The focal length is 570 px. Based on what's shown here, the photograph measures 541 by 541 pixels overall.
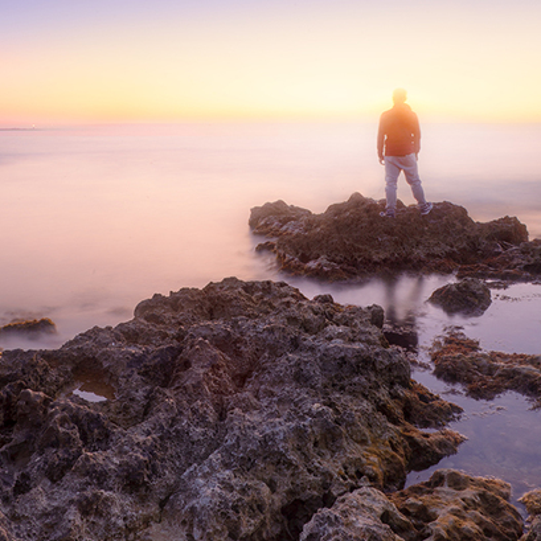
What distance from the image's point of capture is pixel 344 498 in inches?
174

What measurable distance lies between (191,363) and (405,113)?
36.3 feet

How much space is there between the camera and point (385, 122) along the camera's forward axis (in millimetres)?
15189

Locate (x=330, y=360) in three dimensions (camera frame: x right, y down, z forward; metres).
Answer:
(0.63, 1.02, 6.34)

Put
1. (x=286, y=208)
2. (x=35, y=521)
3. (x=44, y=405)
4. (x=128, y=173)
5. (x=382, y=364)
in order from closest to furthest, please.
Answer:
(x=35, y=521), (x=44, y=405), (x=382, y=364), (x=286, y=208), (x=128, y=173)

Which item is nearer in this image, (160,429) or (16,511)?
(16,511)

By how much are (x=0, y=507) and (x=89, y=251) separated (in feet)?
45.3

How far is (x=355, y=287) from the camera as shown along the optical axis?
13.1m

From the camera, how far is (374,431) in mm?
5775

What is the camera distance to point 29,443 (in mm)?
4638

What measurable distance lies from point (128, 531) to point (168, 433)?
39.0 inches

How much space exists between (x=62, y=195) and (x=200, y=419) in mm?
28653

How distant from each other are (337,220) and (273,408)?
35.4 ft

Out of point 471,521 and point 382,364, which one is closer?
point 471,521

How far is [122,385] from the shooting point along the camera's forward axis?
5.70 meters

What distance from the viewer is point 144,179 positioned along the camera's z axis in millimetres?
40045

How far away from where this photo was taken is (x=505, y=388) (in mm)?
7705

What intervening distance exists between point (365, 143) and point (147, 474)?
73.2 meters

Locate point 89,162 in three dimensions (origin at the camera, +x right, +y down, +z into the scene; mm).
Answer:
(-18445, -10643, 57735)

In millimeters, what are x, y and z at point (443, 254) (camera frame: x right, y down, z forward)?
(4196, -293, 14901)

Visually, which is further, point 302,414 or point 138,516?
point 302,414

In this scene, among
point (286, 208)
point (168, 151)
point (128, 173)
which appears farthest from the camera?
point (168, 151)

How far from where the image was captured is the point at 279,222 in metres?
19.2
